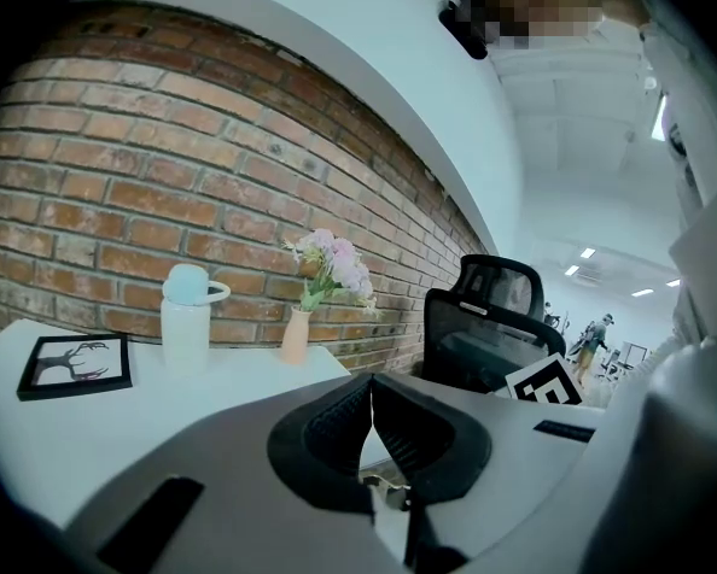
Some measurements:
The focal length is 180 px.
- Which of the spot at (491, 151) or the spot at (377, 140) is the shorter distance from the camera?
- The spot at (377, 140).
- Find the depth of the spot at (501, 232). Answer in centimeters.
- 102.7cm.
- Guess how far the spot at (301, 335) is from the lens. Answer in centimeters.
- 38.4cm.
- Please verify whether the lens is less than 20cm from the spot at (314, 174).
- No.
